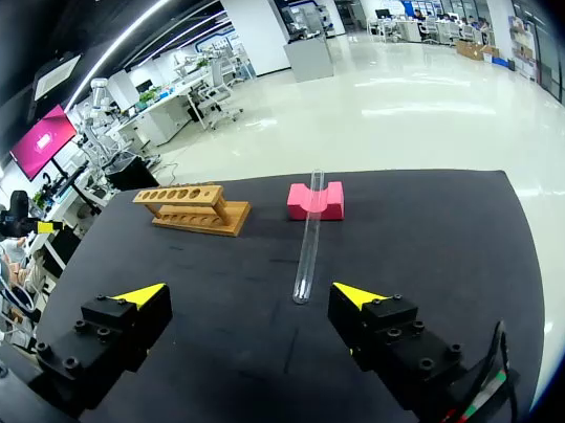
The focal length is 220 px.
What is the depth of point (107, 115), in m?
2.396
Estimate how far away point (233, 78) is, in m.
4.752
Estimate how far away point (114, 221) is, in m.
0.591
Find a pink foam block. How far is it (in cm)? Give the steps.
Pixel: (330, 208)
Edge pixels: (287, 200), (343, 200)
Span in pixels = 343 - 287 = 56 px
Actual span ≈ 8.1 cm
Depth = focal length × actual span / span in pixels = 220 × 8.1 / 56 = 31.8 cm
